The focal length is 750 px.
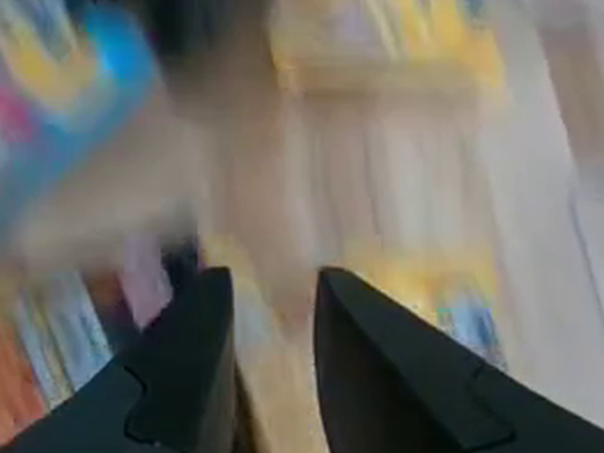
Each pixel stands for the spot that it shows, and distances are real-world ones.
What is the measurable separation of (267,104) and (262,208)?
0.054 metres

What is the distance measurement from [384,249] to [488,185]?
61 millimetres

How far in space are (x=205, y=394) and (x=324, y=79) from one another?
0.315 m

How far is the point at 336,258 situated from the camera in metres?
0.341

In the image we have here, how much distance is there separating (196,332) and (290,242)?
259 millimetres

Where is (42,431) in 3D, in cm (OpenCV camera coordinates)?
(-2.1, 1.7, 6.0)

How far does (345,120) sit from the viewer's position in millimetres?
364

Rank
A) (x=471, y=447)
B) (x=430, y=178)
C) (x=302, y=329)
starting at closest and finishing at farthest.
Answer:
(x=471, y=447)
(x=302, y=329)
(x=430, y=178)

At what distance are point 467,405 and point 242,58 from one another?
0.318 meters

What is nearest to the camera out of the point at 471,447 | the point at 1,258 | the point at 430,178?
the point at 471,447

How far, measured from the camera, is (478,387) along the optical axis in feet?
0.240

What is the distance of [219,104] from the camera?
358mm

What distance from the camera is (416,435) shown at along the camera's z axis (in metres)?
0.069

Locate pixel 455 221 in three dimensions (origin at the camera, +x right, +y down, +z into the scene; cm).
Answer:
(7.0, -0.3, 35.4)

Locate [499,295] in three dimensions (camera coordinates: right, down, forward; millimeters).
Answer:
(87, 30, 345)

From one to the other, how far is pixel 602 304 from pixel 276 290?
0.146 metres

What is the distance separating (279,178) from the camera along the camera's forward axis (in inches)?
13.77

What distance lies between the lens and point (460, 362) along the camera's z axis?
0.078 m

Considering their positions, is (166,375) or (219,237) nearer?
(166,375)

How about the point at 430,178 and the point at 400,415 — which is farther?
the point at 430,178

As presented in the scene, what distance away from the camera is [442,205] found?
0.356 meters

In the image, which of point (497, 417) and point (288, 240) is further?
point (288, 240)

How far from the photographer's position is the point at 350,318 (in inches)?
3.46
